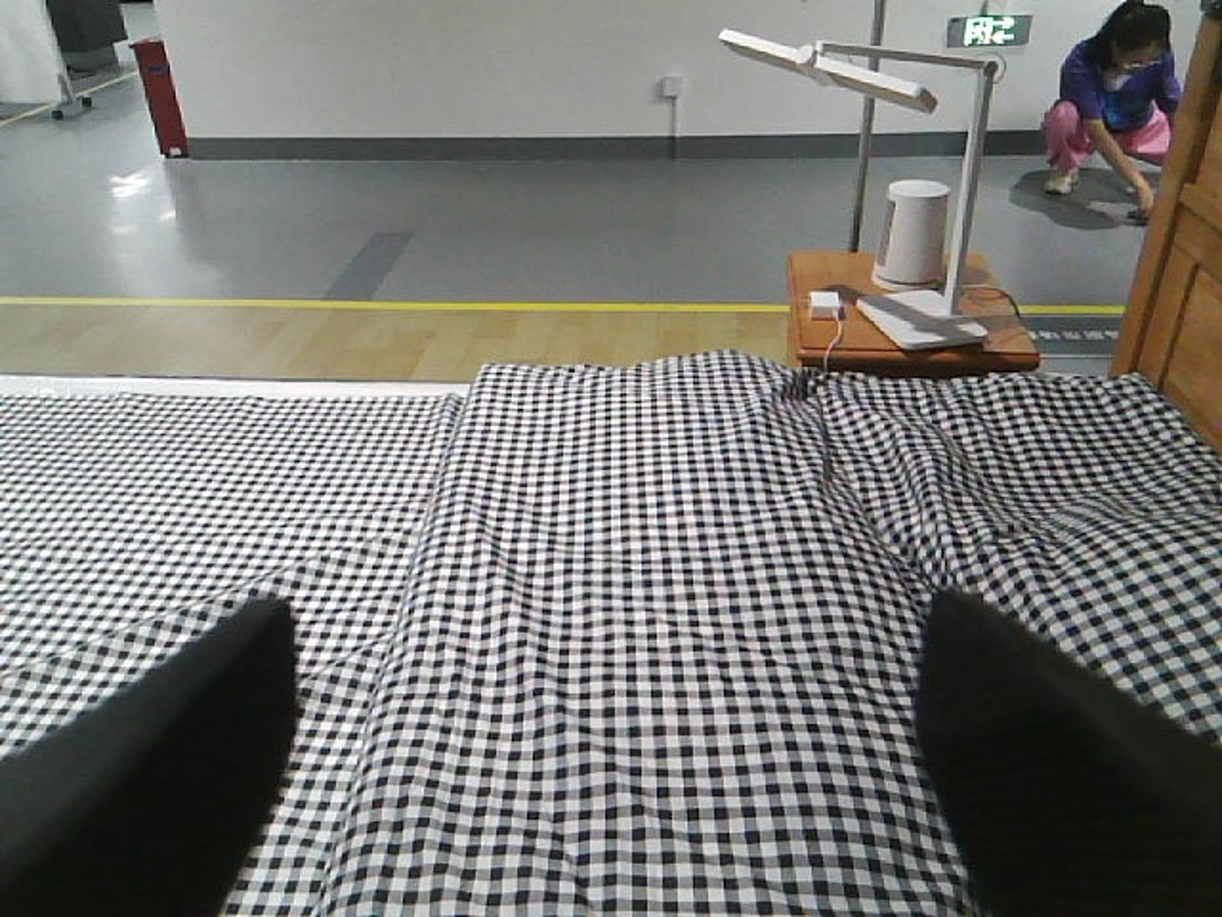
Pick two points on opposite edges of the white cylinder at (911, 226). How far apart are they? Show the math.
Actual span ≈ 19.7 cm
Edges: (907, 284), (916, 180)
Apparent span = √((916 - 907)² + (284 - 180)²) = 104 px
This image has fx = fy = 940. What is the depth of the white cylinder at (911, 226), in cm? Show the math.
Distance from the camera = focal length × actual span / apparent span = 940 × 19.7 / 104 = 178.1 cm
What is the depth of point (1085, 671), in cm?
9.7
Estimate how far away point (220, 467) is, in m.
1.358
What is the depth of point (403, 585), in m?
1.102
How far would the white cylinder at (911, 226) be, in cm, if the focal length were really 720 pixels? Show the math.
Distance from the camera = focal length × actual span / apparent span = 720 × 19.7 / 104 = 136.4 cm
